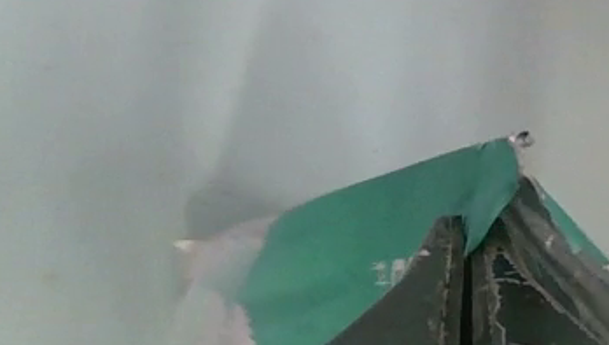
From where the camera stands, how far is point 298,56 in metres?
0.51

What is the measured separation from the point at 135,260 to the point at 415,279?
39.7 cm

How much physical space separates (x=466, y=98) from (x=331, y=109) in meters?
0.09

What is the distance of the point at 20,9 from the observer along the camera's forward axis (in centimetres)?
52.2

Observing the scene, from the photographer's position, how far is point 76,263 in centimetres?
48.9

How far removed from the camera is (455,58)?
1.664 ft

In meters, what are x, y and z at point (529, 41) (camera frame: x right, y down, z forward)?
(0.156, -0.092, 0.507)

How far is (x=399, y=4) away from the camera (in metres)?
0.52

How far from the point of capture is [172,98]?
0.51 meters

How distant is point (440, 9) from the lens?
51.4 cm

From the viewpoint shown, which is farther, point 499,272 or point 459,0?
point 459,0

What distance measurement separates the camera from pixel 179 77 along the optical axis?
0.51 m

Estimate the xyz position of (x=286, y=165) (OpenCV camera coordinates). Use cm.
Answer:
(-0.9, -0.5, 49.7)

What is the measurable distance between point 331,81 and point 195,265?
144mm

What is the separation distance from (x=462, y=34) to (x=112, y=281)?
0.891ft

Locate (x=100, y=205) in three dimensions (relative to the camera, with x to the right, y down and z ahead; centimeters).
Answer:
(-11.9, 1.9, 49.6)

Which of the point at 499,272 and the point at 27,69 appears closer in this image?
the point at 499,272

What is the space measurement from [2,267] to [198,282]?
111mm

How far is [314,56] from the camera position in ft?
1.67
